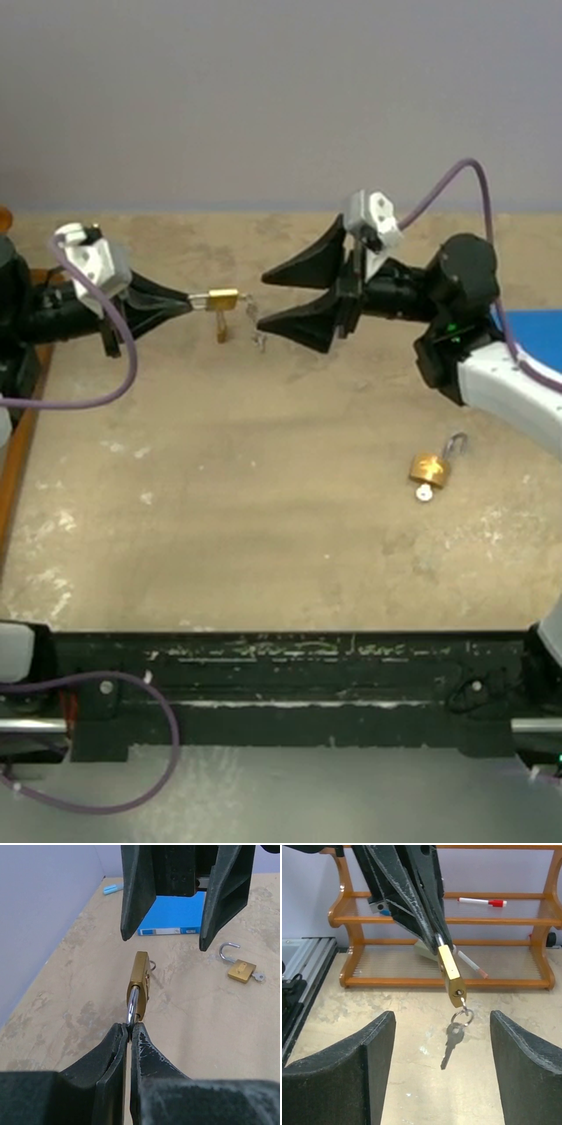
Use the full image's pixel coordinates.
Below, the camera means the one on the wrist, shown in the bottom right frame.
How far in front of the end effector tip, along its axis, is the key at [451, 1044] in cm?
Answer: ~14.0 cm
I need to line up with the key at [451, 1044]. How far sideways in cm?
Answer: right by 1.2 cm
